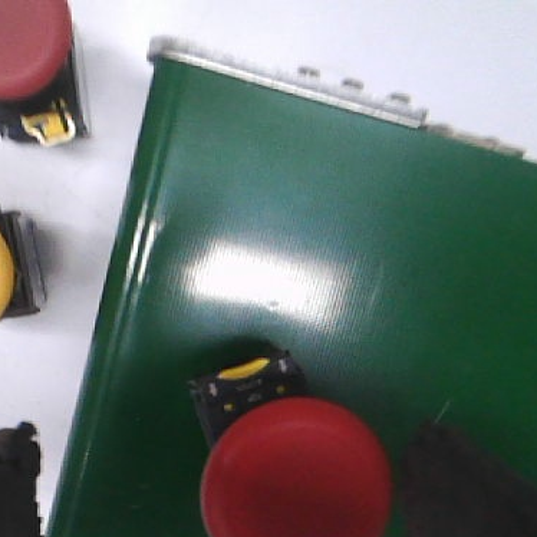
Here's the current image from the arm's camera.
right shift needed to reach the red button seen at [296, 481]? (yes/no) Yes
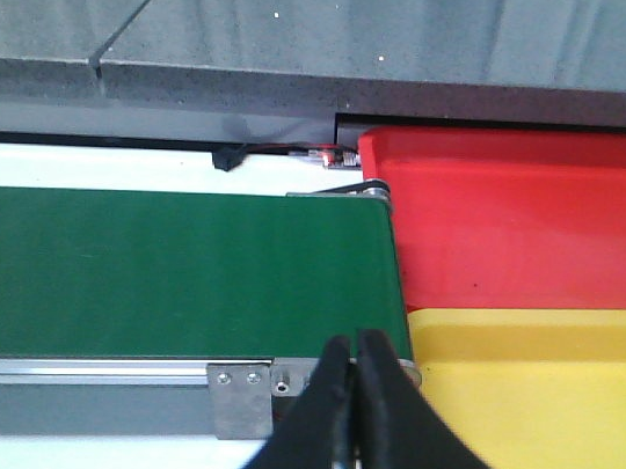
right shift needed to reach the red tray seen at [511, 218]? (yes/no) Yes
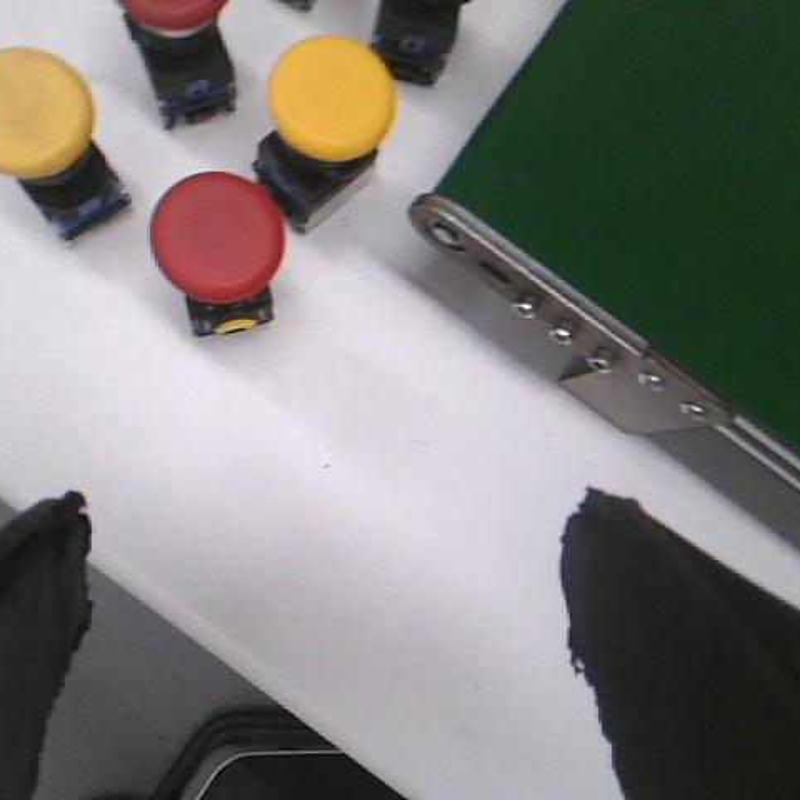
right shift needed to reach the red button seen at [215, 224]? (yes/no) No
